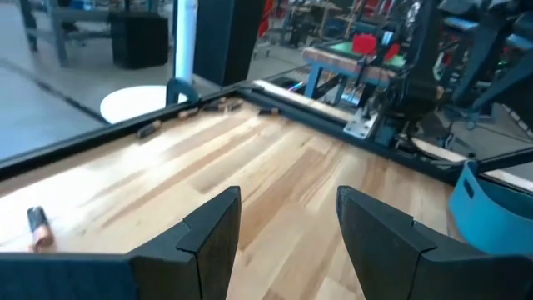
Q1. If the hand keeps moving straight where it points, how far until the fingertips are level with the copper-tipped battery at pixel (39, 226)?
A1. approx. 122 millimetres

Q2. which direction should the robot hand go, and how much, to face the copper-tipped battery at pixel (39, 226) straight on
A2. 233 millimetres to the left, then 101 millimetres down

